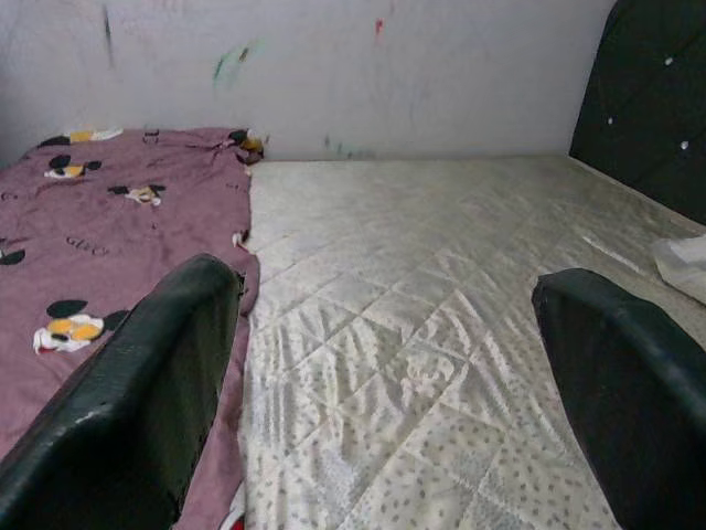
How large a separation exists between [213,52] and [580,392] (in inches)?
53.70

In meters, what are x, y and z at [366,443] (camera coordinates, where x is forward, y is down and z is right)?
(0.544, 0.218, 0.016)

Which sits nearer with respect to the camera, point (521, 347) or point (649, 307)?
point (649, 307)

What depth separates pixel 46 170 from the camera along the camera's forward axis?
1.116 m

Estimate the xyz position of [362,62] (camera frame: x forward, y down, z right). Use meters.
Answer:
(1.316, -0.579, 0.025)

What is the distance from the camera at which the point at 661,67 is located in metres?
1.193

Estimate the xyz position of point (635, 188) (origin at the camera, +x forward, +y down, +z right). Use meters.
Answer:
(1.285, -0.208, 0.802)

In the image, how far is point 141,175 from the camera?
1.134m

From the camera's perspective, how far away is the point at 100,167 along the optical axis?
1145 millimetres

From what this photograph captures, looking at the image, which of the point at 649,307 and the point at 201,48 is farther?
the point at 201,48

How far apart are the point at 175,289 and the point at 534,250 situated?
99.1 centimetres

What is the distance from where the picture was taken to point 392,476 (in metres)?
0.507

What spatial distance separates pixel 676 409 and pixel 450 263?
862 mm

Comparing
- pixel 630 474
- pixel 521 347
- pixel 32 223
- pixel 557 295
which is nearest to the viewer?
pixel 630 474

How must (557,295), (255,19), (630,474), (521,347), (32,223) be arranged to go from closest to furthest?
(630,474) < (557,295) < (521,347) < (32,223) < (255,19)

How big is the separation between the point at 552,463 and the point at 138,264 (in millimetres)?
725

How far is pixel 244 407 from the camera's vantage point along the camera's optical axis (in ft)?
1.899

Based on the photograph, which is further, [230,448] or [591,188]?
[591,188]

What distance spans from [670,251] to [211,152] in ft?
3.668

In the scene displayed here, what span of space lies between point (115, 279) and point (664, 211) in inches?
51.22

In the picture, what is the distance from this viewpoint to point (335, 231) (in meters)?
1.008

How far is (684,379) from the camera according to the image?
0.062 metres

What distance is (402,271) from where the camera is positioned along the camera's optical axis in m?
0.878
